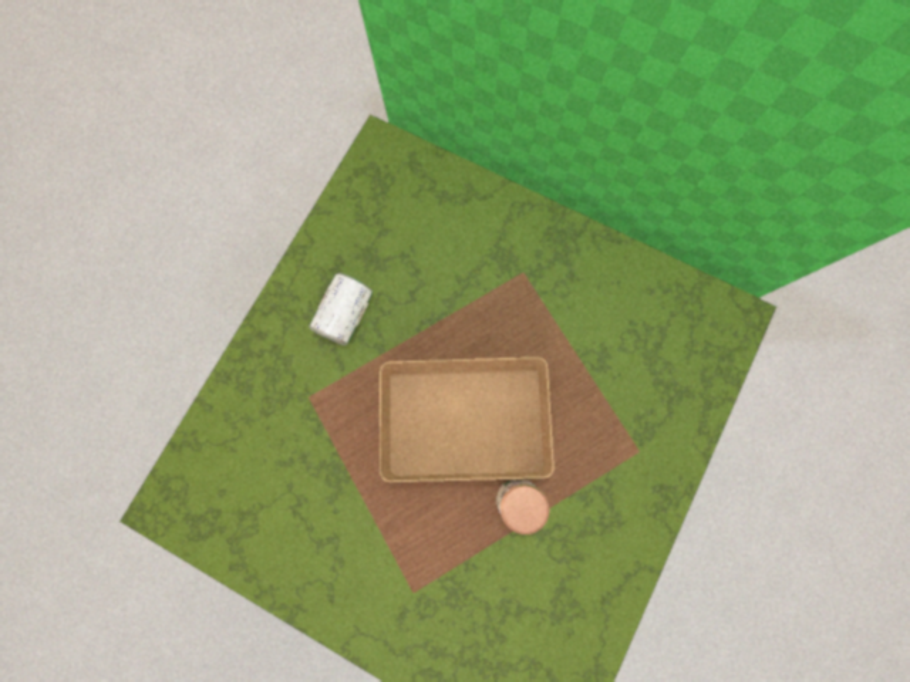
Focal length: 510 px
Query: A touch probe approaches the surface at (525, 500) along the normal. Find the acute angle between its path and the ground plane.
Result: 90 deg
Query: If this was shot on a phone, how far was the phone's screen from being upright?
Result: 79 deg
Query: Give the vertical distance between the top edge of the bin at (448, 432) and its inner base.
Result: 4 inches
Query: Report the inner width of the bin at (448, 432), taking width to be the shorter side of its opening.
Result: 7 inches
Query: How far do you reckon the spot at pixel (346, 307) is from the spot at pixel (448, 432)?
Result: 11 inches
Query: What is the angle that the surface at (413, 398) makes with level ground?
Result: 0 deg
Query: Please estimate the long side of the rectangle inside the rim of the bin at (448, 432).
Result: 11 inches
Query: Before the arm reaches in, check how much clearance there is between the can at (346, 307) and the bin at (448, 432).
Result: 3 inches
